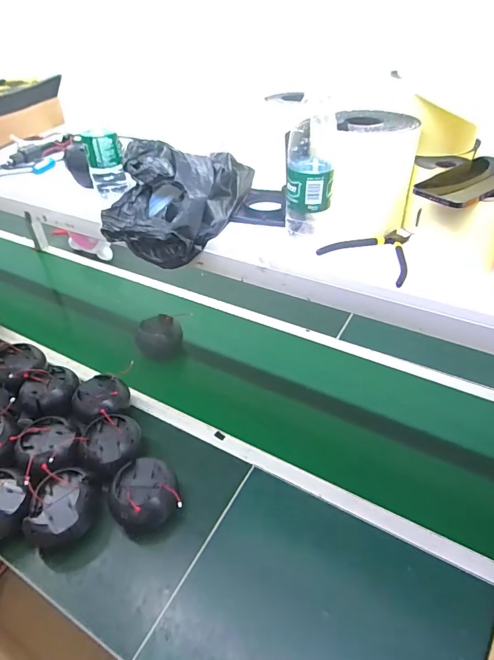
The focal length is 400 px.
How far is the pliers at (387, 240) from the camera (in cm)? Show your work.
Edges: (316, 249), (403, 284)
Real size across the view ≈ 13.7 cm
Size in pixels = √((403 − 316)² + (284 − 249)²) = 94 px
Distance = focal length × real size ÷ size in pixels = 400 × 13.7 ÷ 94 = 58.3 cm
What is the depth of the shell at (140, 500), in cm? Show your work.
Edges: (145, 456), (145, 534)
Real size across the view ≈ 15.3 cm
Size in pixels = 534 − 456 = 78 px
Distance = focal length × real size ÷ size in pixels = 400 × 15.3 ÷ 78 = 78.5 cm
